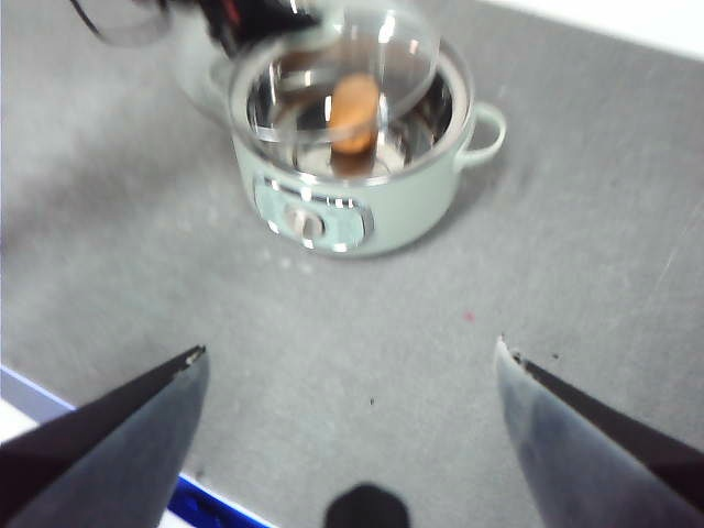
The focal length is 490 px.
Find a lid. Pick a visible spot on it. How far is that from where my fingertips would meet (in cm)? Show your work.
Where the fingertips would meet: pixel (364, 381), depth ≈ 12.3 cm
Lid: pixel (328, 83), depth ≈ 57.1 cm
Forward = object depth - fingertip depth = 57.1 - 12.3 = 44.8 cm
Right of the fingertips ≈ -3.9 cm
Down from the fingertips ≈ -23.6 cm
Straight-line distance = √(forward² + right² + down²) = √(44.8² + (-3.9)² + (-23.6)²) = 50.8 cm
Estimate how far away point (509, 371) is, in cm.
12.5
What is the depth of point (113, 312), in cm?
51.1
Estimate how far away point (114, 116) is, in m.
0.65
